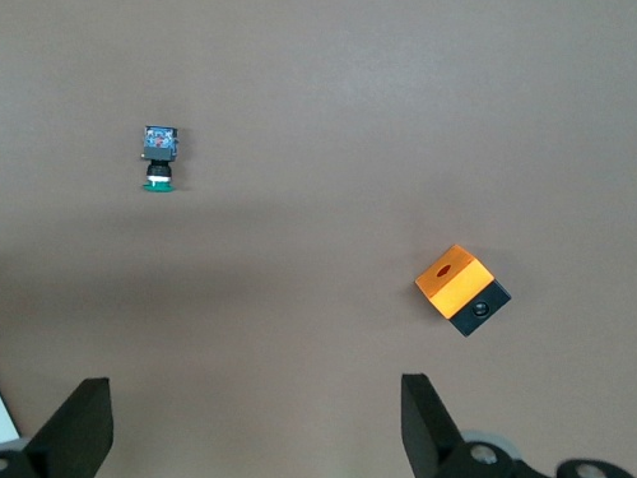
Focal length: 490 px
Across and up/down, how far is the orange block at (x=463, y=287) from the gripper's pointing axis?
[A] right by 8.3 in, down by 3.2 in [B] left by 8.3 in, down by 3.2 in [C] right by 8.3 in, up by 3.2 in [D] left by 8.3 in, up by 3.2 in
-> A
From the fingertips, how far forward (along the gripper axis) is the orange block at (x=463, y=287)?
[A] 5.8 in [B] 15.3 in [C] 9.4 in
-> B
